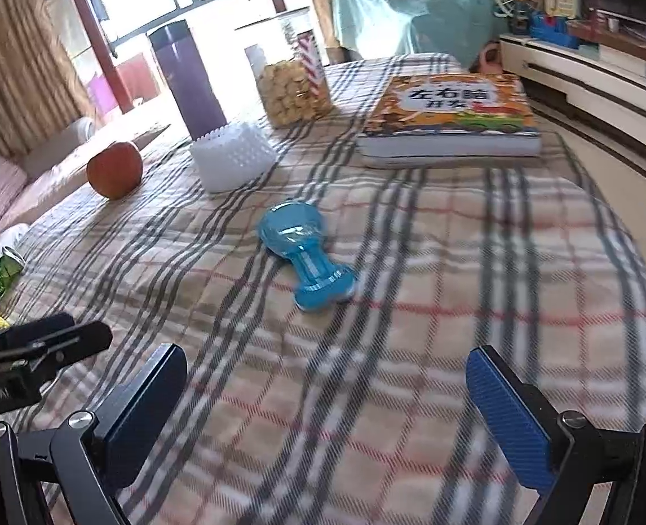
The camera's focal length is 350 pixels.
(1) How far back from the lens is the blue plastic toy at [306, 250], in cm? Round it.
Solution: 22 cm.
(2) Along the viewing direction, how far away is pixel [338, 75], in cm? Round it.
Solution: 55 cm.
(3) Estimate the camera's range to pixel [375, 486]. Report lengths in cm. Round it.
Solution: 12 cm.
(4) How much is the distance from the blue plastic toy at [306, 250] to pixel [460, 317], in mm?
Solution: 105 mm.
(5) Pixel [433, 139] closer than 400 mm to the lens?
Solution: Yes.
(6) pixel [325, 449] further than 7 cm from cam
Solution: Yes.
